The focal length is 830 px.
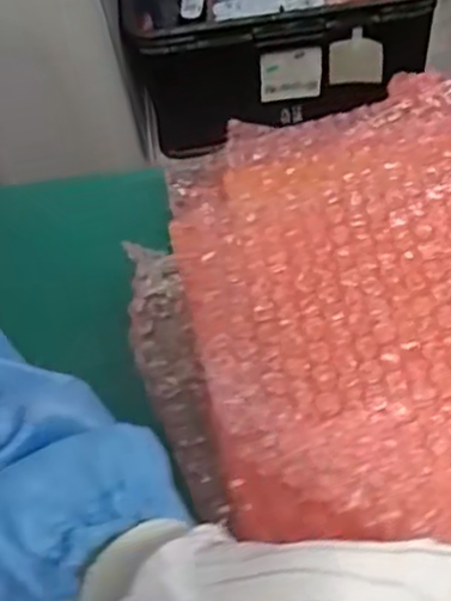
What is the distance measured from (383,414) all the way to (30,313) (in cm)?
24.5

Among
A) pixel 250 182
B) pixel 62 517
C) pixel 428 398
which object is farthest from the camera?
pixel 250 182

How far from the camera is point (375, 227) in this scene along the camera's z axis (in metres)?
0.379

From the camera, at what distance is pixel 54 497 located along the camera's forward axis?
0.266 meters

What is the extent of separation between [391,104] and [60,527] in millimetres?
290

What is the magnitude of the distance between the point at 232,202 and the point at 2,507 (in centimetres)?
19.0

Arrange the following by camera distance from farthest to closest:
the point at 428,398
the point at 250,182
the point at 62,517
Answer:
the point at 250,182 → the point at 428,398 → the point at 62,517

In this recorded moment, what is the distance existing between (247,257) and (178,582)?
18.0 centimetres

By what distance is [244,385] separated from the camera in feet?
1.111

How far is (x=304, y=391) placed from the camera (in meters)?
0.338

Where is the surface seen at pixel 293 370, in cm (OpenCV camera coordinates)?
(2.8, 2.8, 34.2)

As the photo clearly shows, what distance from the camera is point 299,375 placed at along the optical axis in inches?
13.43

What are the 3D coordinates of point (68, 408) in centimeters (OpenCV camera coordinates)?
(-5.6, 3.8, 30.8)

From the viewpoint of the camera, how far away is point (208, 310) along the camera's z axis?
36.8 centimetres

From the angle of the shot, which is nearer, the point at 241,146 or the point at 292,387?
the point at 292,387

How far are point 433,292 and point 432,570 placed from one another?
0.168 meters

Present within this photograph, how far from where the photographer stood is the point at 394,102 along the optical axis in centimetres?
44.5

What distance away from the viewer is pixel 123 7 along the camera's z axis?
1.363 meters

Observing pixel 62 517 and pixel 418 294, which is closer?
pixel 62 517

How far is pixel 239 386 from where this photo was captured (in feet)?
1.109

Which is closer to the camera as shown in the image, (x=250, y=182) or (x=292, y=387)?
(x=292, y=387)

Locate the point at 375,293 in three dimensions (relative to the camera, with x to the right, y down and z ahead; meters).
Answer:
(0.066, -0.004, 0.364)

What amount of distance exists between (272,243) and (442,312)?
82 mm
